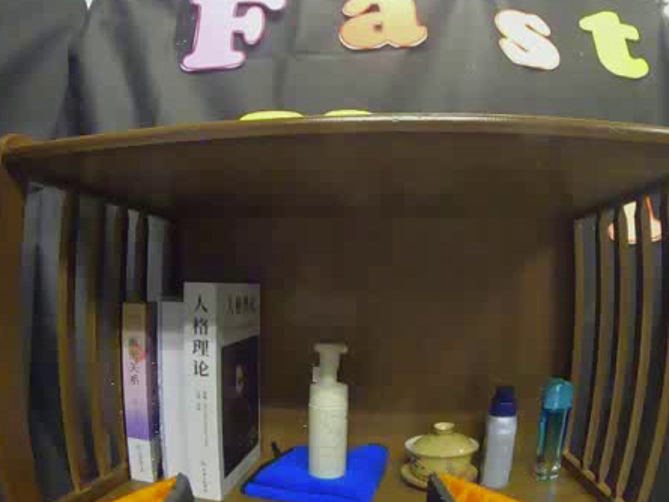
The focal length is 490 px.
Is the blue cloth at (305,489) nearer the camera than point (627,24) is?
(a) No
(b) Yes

(b) Yes

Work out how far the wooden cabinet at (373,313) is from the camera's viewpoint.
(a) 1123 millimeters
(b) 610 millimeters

(b) 610 millimeters

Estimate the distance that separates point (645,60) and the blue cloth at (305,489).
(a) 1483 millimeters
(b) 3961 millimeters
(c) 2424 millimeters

(a) 1483 millimeters

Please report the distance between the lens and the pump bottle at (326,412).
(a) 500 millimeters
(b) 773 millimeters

(a) 500 millimeters

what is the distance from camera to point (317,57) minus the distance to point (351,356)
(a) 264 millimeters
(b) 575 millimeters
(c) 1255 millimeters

(b) 575 millimeters

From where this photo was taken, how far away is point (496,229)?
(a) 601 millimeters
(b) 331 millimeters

(a) 601 millimeters

